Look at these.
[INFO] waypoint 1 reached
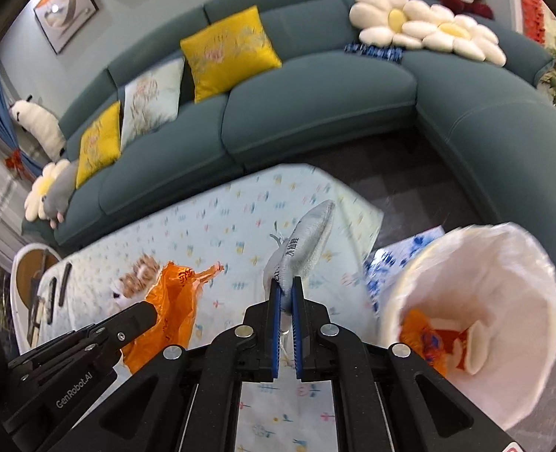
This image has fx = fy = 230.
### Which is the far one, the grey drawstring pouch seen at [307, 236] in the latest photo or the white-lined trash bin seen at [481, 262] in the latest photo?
white-lined trash bin

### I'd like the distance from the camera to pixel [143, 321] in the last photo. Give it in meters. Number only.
0.121

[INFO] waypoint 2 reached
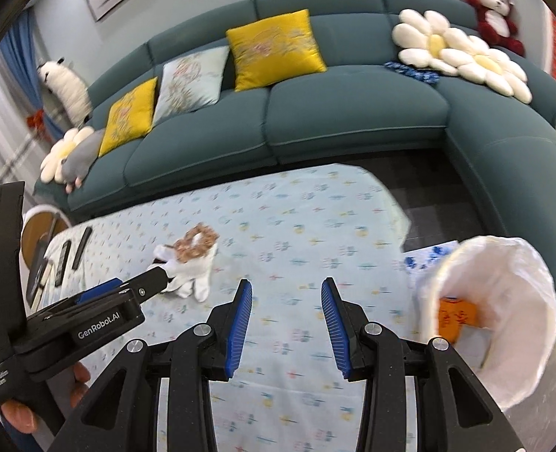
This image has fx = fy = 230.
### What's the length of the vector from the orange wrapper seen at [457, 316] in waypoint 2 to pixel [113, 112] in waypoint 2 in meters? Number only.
1.800

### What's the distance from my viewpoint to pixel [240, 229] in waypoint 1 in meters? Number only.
0.349

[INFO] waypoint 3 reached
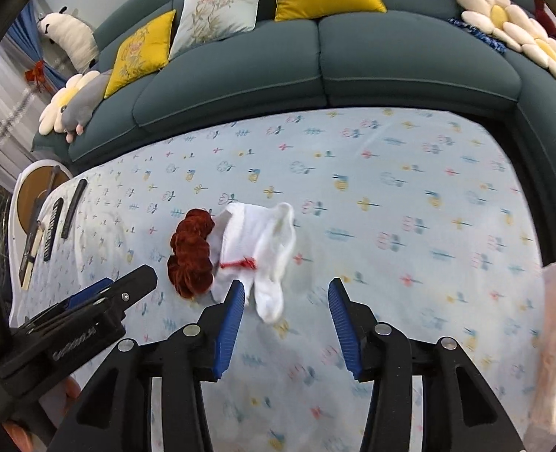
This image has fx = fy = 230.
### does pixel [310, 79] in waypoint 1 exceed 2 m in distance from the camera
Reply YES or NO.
NO

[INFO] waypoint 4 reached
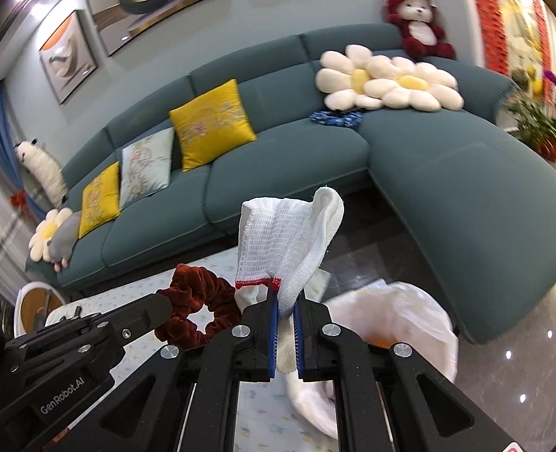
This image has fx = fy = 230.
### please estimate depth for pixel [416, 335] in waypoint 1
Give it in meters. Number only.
0.301

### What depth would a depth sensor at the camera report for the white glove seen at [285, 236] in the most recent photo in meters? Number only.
0.125

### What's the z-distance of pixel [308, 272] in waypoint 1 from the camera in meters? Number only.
0.125

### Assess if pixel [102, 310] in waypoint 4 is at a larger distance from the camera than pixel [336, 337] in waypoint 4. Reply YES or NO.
YES

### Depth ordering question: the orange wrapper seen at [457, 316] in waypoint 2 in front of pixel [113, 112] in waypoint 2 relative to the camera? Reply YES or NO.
YES

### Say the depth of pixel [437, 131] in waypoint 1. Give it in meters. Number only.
0.517

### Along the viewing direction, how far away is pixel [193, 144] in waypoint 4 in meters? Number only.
1.107

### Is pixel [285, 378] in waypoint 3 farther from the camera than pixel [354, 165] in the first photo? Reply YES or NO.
NO

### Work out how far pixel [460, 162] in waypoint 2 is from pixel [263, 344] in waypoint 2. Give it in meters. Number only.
0.801

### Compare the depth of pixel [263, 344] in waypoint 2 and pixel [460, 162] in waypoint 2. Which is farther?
pixel [460, 162] in waypoint 2

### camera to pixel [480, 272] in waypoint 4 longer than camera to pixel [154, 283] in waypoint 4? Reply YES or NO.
NO

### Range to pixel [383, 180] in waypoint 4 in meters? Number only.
0.721

